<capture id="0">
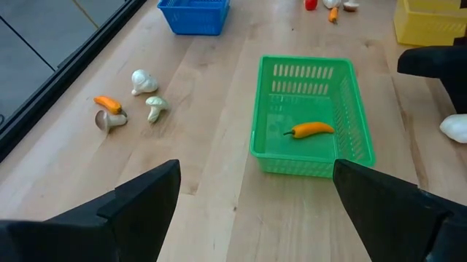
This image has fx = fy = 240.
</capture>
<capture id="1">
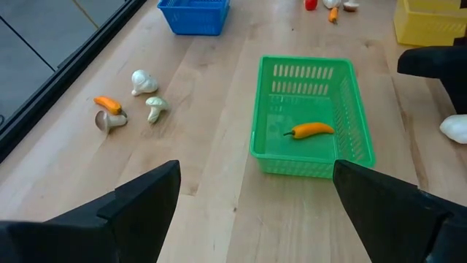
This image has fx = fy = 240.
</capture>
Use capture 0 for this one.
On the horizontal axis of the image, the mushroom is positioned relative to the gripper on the left.
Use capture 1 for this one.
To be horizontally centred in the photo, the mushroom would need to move right.
